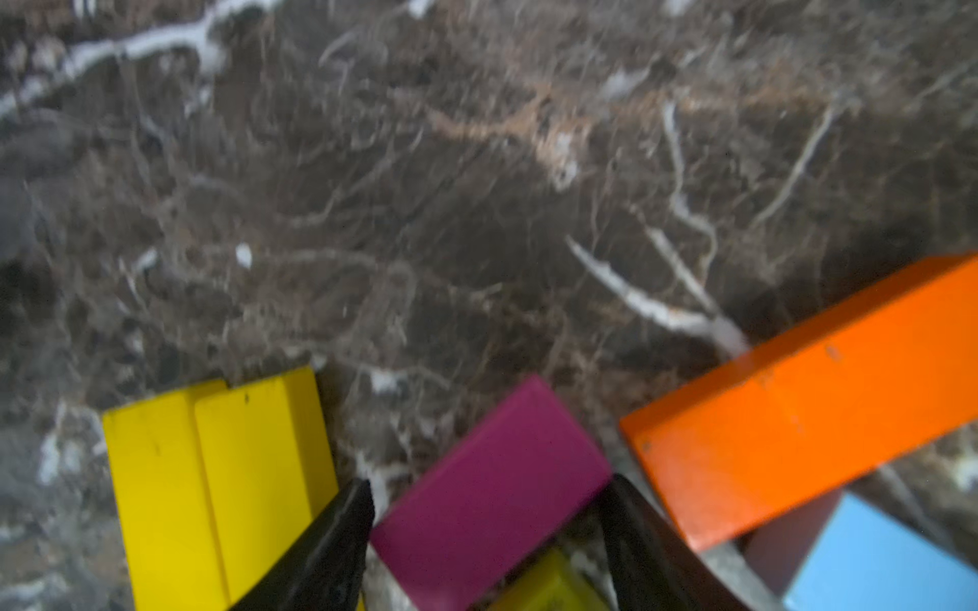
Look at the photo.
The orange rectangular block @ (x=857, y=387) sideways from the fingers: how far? 8.5 cm right
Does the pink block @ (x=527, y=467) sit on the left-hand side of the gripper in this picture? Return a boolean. false
